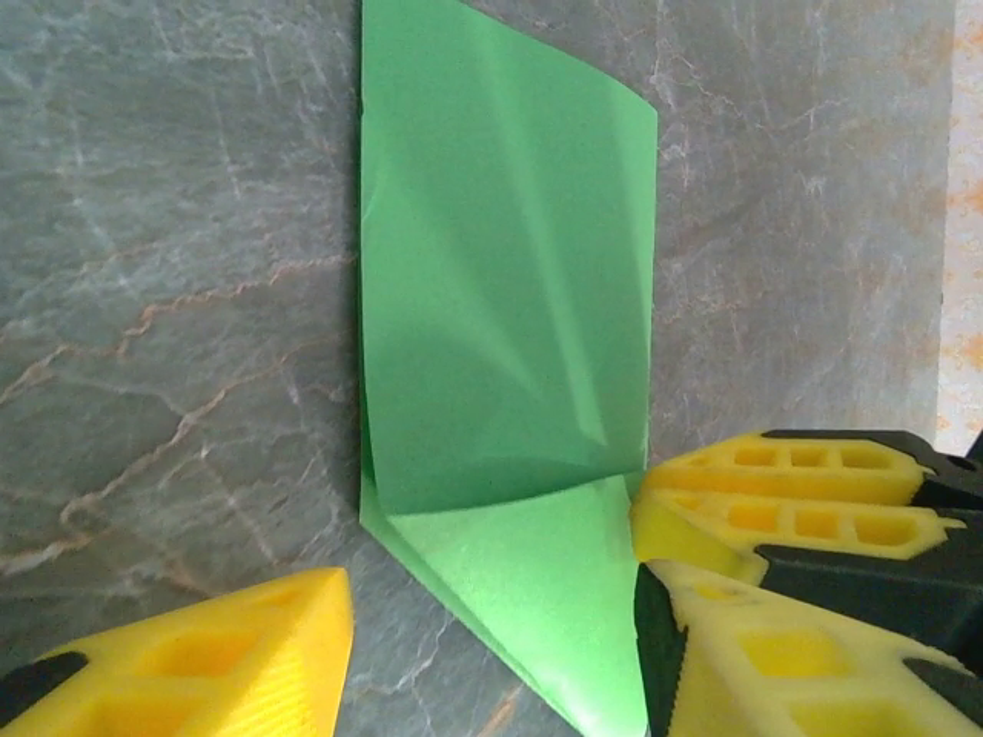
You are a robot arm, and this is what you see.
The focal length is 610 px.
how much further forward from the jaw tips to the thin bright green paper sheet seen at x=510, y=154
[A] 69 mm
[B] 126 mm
A
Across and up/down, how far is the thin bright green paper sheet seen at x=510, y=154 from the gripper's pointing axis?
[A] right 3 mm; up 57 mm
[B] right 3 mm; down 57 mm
A
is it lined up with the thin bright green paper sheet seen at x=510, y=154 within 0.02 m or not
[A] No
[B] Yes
A
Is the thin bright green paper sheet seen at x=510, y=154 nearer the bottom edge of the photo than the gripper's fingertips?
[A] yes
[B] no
B
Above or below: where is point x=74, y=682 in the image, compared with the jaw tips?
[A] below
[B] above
A
